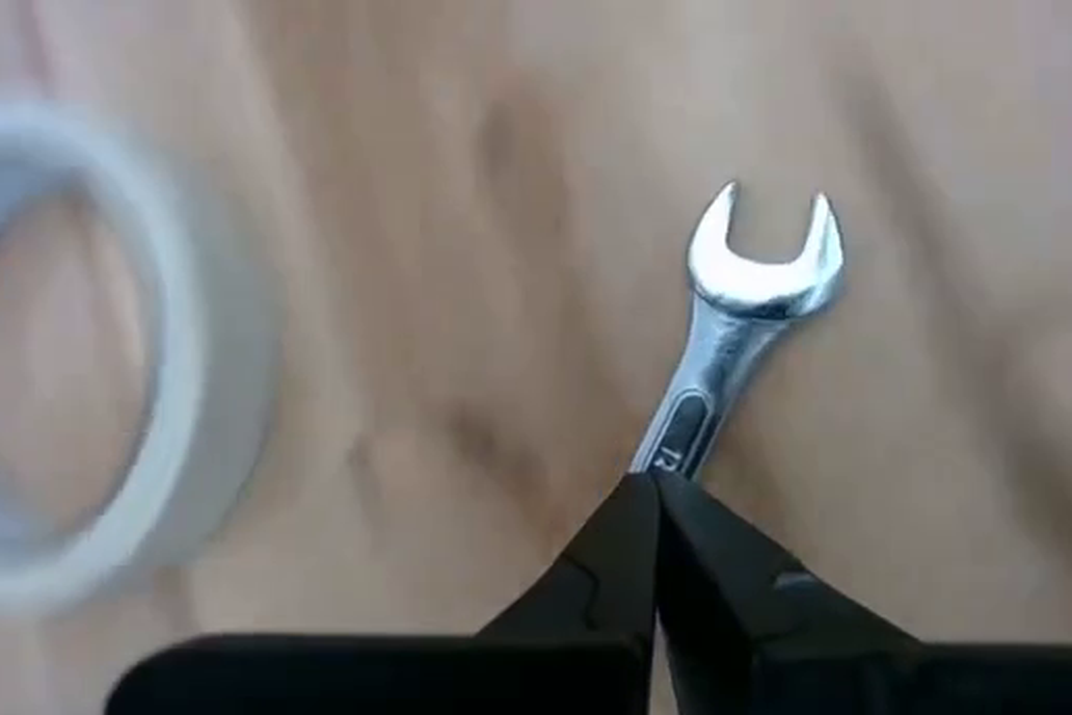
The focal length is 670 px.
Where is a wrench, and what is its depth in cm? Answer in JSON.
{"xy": [755, 298], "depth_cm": 11.0}
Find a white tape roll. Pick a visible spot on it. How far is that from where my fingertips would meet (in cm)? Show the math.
Where the fingertips would meet: at (653, 492), depth ≈ 10.9 cm
White tape roll: at (7, 152), depth ≈ 12.9 cm
Forward = object depth − fingertip depth = 12.9 − 10.9 = 2.0 cm
Right of the fingertips ≈ -12.4 cm
Down from the fingertips ≈ -6.3 cm
Distance = √(forward² + right² + down²) = √(2.0² + (-12.4)² + (-6.3)²) = 14.1 cm
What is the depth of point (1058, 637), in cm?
10.1
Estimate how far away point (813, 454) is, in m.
0.109
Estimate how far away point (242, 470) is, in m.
0.132
